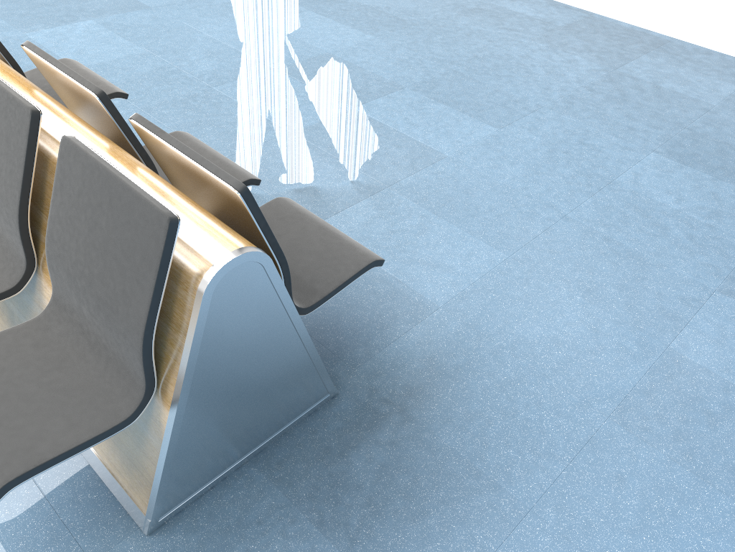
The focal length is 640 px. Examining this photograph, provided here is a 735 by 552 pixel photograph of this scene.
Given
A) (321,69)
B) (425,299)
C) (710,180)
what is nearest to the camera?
(425,299)

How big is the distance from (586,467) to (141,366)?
4.53ft

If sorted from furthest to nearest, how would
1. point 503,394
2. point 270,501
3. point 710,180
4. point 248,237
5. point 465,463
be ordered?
point 710,180, point 503,394, point 465,463, point 270,501, point 248,237

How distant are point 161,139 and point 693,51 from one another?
483 centimetres

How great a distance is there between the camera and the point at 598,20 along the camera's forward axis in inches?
216

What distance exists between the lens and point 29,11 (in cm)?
470

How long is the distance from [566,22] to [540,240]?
3.25 m

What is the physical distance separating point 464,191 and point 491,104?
3.57 feet

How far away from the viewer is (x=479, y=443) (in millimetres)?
2058

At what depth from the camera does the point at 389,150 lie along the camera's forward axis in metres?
3.49

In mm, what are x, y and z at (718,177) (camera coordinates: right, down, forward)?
(1935, -545, 3513)

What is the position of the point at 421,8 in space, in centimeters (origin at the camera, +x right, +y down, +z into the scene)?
(46, -225, 538)

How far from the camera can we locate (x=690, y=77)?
462 cm

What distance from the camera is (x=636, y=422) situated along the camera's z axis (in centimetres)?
217

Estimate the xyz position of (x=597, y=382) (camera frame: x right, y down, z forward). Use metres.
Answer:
(0.83, 0.38, 2.29)

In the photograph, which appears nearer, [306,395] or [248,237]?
[248,237]

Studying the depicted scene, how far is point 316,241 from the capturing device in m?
2.15

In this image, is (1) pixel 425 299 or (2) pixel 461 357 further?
(1) pixel 425 299

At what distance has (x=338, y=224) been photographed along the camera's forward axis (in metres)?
2.93

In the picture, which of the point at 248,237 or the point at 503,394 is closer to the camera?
the point at 248,237

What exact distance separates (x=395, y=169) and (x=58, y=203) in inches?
77.2

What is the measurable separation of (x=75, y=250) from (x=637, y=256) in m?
2.35

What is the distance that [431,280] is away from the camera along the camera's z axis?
266 cm
